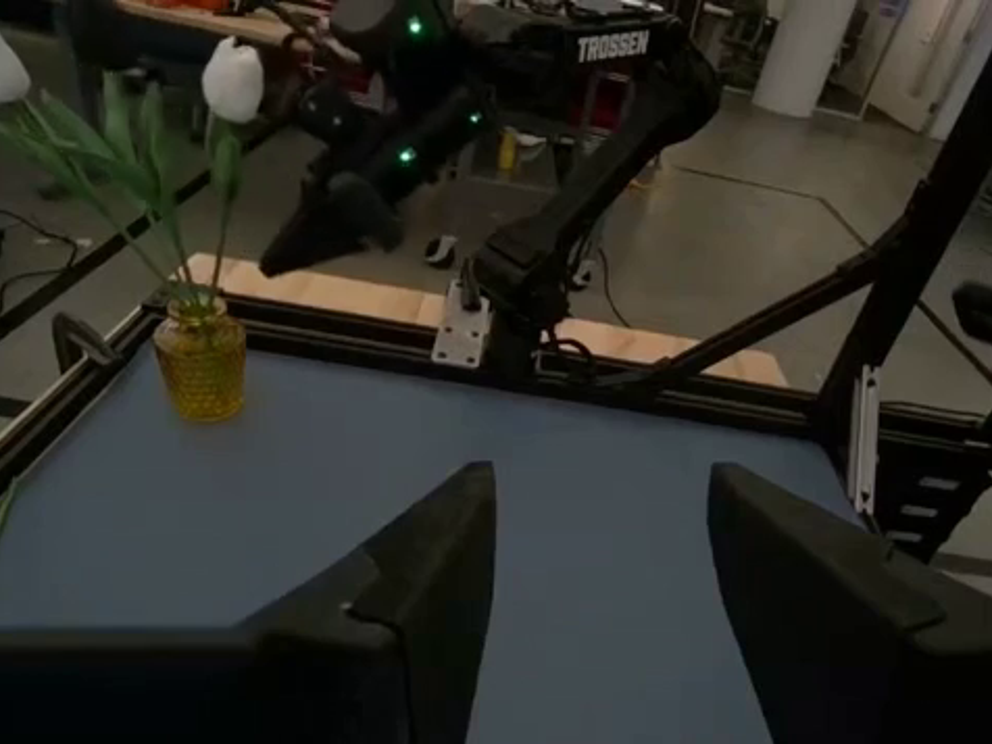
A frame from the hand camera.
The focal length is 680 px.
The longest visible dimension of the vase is 10 cm.
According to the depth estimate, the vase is 56 cm from the camera.
